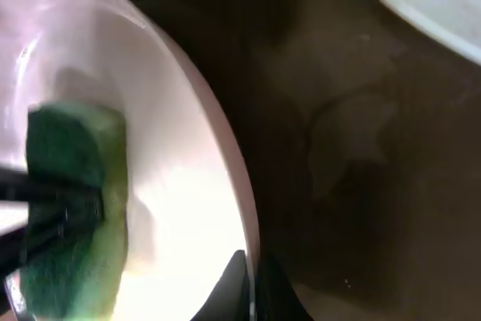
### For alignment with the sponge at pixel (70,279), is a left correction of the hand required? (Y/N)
Y

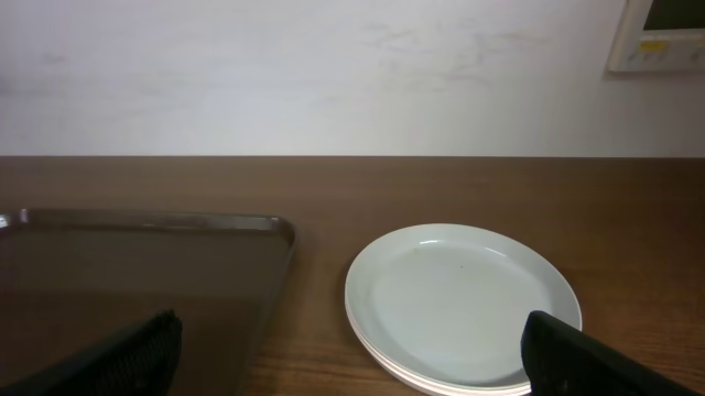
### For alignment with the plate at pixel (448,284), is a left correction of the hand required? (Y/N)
N

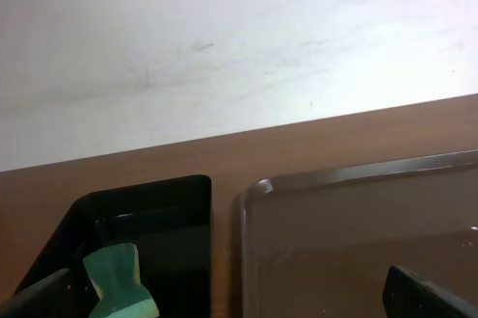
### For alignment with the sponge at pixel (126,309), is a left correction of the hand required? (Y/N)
Y

